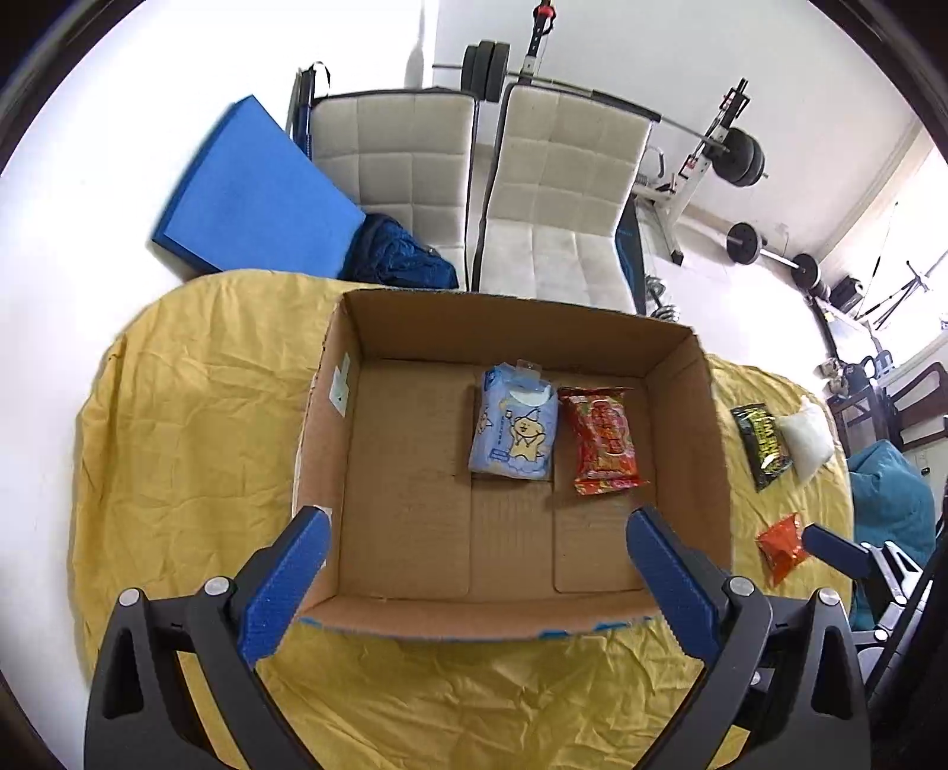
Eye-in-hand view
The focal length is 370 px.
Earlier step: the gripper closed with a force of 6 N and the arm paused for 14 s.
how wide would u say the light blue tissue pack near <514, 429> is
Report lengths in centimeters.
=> Around 7.3 cm, I'd say.
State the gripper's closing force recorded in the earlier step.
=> 6 N
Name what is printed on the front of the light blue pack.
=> a yellow cartoon character
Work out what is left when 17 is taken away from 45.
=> 28
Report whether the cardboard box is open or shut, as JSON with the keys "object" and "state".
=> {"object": "cardboard box", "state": "open"}
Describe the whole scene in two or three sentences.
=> A cardboard box holding a light blue pack and a red packet sits on a yellow cloth, with gripper jaws in the foreground and a few more packets lying to the right. Behind it are two pale padded chairs and a blue slab leaning to the left. Barbells and other gym equipment stand against the white wall at the back right.
